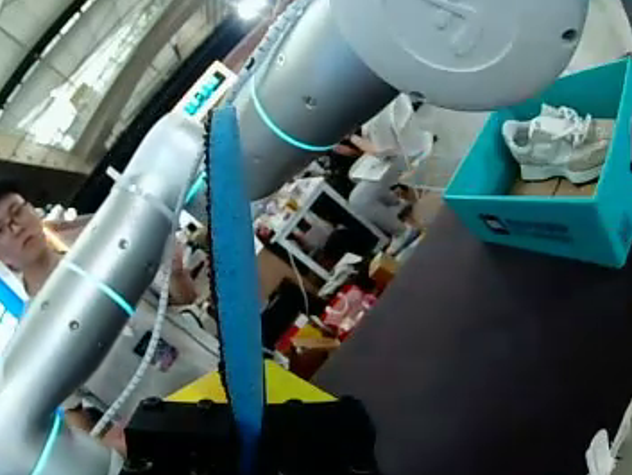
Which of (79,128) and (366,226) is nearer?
(366,226)

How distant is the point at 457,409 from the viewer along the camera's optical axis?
0.522m

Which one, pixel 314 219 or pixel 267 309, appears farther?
pixel 314 219

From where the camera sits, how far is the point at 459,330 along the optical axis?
0.645 metres

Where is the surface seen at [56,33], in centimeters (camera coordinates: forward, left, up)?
(420.5, 391.8, 323.1)

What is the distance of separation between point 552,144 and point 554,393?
41.7 centimetres

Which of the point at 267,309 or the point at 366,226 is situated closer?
the point at 267,309

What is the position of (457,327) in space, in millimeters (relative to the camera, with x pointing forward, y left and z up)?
(655, -267, -165)

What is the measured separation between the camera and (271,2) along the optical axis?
595.2 centimetres

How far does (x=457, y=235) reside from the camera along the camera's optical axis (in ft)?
2.766

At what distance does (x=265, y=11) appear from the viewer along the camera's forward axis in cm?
605.3

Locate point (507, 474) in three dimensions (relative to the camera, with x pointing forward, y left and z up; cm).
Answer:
(37.0, -26.1, -29.9)

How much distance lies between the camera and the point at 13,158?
4.558 meters

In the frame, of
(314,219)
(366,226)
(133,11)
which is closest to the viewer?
(366,226)

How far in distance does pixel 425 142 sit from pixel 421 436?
215.2 centimetres

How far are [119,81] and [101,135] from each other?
1115mm

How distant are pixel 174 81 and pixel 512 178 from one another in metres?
7.206

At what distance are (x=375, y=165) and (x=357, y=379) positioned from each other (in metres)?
1.822

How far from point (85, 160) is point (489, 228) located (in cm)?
745.2

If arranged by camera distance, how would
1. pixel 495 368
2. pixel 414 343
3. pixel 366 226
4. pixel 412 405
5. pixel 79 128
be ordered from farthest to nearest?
pixel 79 128, pixel 366 226, pixel 414 343, pixel 412 405, pixel 495 368

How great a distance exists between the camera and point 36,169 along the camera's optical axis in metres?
5.135

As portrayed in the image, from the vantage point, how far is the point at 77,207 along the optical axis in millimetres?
6484

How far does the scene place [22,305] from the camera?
100.1 centimetres
